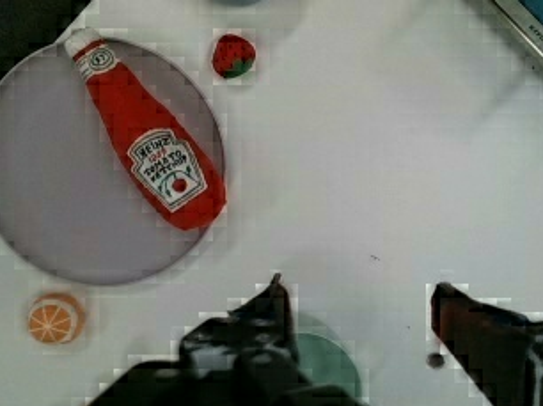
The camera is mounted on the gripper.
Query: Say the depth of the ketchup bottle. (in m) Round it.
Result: 0.52 meters
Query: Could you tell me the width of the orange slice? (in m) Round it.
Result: 0.06 meters
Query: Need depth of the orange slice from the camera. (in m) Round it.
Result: 0.56 meters
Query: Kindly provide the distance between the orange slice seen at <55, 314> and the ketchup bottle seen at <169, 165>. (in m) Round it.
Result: 0.20 meters
